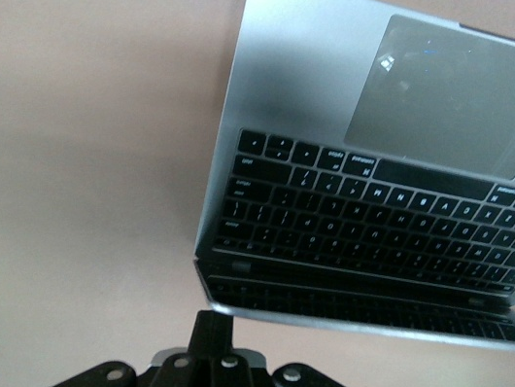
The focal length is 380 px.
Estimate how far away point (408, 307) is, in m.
0.29
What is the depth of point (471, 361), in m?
0.39
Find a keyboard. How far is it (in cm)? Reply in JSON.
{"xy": [309, 203], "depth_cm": 28.3}
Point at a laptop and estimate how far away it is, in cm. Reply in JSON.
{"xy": [376, 193], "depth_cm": 27.9}
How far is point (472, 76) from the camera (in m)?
0.24
